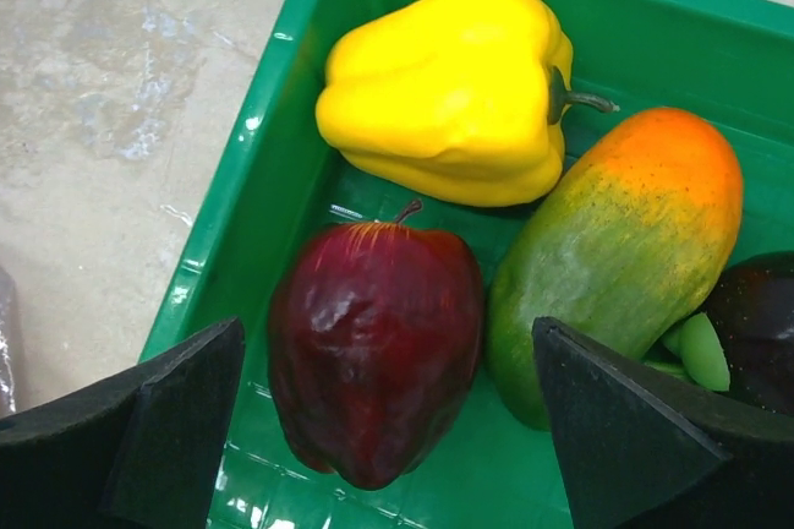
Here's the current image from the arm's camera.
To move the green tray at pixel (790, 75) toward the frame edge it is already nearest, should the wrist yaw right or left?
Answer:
left
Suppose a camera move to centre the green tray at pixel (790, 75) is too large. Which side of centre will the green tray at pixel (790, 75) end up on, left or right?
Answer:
left
